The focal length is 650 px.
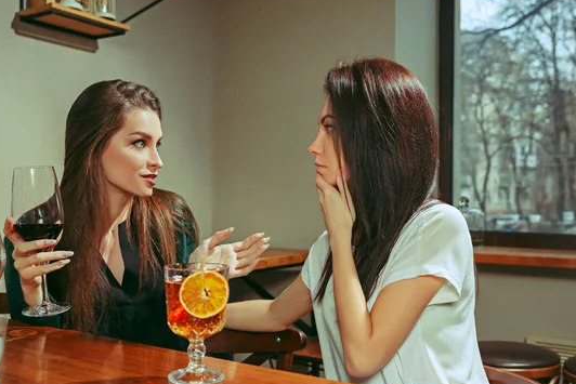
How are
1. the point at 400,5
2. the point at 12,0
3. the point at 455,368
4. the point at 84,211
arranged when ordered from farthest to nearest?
the point at 400,5
the point at 12,0
the point at 84,211
the point at 455,368

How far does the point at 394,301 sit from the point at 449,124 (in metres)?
2.33

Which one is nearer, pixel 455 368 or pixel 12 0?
pixel 455 368

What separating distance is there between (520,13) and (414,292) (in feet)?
8.06

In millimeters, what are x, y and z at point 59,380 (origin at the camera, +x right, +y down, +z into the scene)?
(-310, 255, 867)

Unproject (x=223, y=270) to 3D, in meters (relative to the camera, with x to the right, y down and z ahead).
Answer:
(-0.09, 0.11, 0.90)

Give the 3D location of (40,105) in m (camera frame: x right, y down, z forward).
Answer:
(-1.06, -0.37, 2.75)

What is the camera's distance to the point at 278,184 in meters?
3.51

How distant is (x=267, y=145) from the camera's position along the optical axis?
140 inches

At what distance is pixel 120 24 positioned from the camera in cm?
279

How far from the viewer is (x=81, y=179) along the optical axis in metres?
1.76

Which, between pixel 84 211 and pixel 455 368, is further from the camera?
pixel 84 211

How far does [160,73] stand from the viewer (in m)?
3.38

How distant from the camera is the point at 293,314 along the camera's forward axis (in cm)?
140

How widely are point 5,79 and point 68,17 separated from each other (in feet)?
1.17

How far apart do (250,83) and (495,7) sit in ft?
4.38

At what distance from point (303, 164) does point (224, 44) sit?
905 millimetres

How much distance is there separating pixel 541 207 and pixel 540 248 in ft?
0.65

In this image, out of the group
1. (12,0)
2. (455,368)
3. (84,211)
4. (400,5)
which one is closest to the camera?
(455,368)

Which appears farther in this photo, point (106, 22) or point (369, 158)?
point (106, 22)

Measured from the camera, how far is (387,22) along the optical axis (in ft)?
10.2

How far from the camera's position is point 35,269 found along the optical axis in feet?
3.93

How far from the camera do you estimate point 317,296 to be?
1347mm
